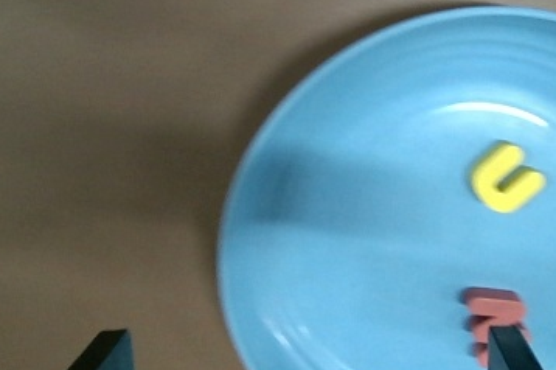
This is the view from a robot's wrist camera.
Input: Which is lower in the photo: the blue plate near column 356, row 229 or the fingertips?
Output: the fingertips
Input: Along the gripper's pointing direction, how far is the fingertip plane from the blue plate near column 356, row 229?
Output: about 8.0 cm
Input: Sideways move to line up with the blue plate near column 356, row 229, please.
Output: right by 1.4 cm
